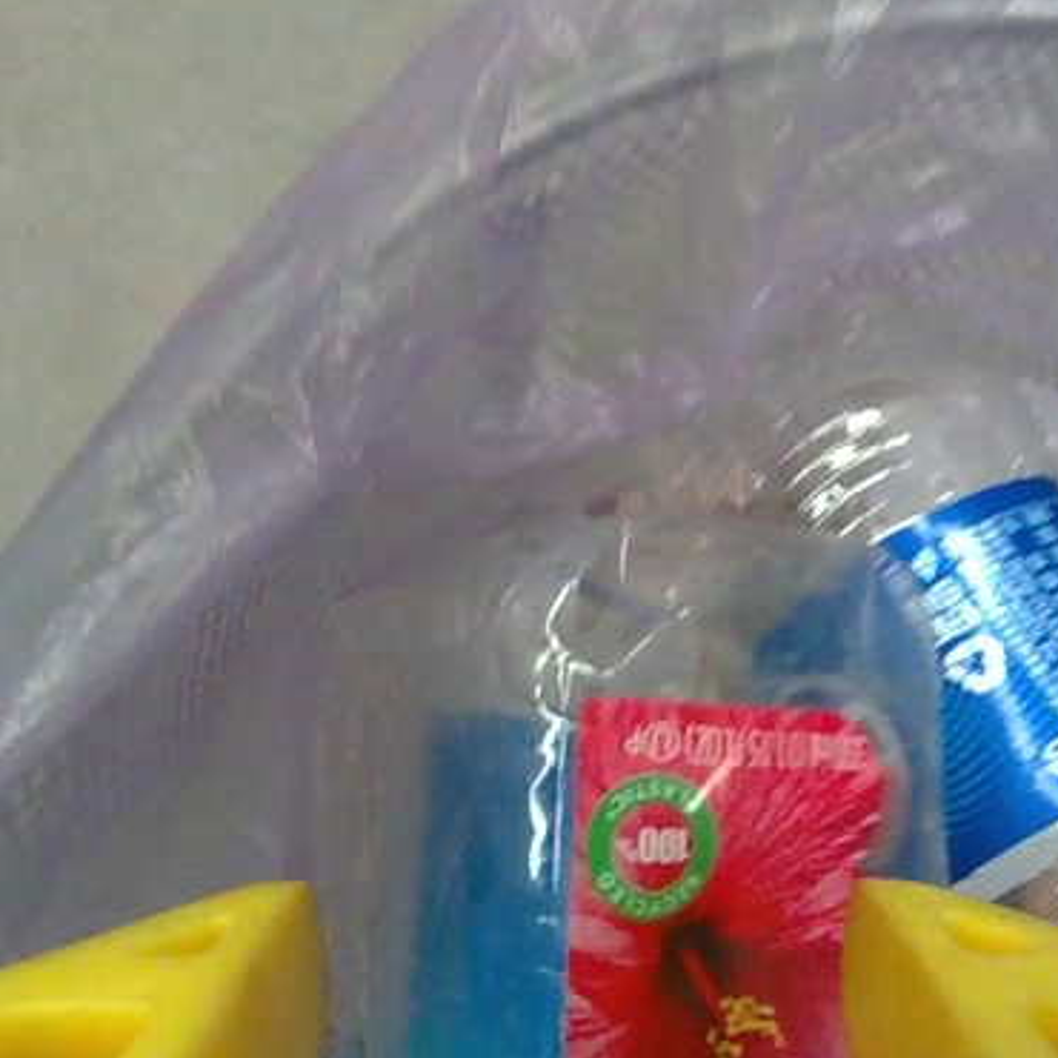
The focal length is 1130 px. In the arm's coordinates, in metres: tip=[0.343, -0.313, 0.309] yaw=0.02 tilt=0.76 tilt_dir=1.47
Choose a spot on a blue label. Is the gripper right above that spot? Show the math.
Blue label: at (1050, 659)
Going straight down, the gripper lands at: (482, 885)
Offset right in the image: about 0.061 m
Offset up in the image: about 0.029 m
Image right, in the arm's axes = (cos(yaw), sin(yaw)) = (cos(0.02), sin(0.02)) = (1.000, 0.020)
Image up, in the arm's axes = (-sin(yaw), cos(yaw)) = (-0.020, 1.000)
Move = offset right * image right + offset up * image up = 0.061 * (1.000, 0.020) + 0.029 * (-0.020, 1.000) = (0.060, 0.030) m
Goal = tip + move = (0.343, -0.313) + (0.060, 0.030) = (0.403, -0.283) m
Distance to move = sqrt(0.060^2 + 0.030^2) = 0.067 m
Lined up (within 0.02 m)? 0.067 >= 0.02, so no
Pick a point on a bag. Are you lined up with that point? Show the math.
Bag: at (396, 344)
Going straight down, the gripper lands at: (482, 885)
Offset right in the image: about -0.017 m
Offset up in the image: about 0.051 m
Image right, in the arm's axes = (cos(yaw), sin(yaw)) = (cos(0.02), sin(0.02)) = (1.000, 0.020)
Image up, in the arm's axes = (-sin(yaw), cos(yaw)) = (-0.020, 1.000)
Move = offset right * image right + offset up * image up = -0.017 * (1.000, 0.020) + 0.051 * (-0.020, 1.000) = (-0.018, 0.051) m
Goal = tip + move = (0.343, -0.313) + (-0.018, 0.051) = (0.325, -0.262) m
Distance to move = sqrt((-0.018)^2 + 0.051^2) = 0.054 m
Lined up (within 0.02 m)? 0.054 >= 0.02, so no
